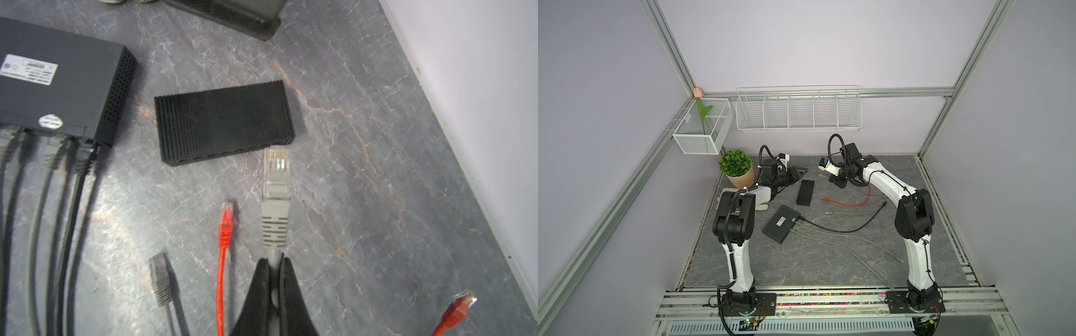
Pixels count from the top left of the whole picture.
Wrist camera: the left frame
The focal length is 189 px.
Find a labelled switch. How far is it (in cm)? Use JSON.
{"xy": [58, 87], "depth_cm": 18.8}
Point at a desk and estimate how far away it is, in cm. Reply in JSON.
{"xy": [393, 189], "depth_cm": 24.2}
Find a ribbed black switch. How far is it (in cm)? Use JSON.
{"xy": [224, 122], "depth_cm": 20.1}
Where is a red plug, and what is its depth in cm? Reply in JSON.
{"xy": [226, 224], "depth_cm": 19.8}
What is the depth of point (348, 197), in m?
0.23
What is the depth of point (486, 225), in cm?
25.1
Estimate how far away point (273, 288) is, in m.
0.07
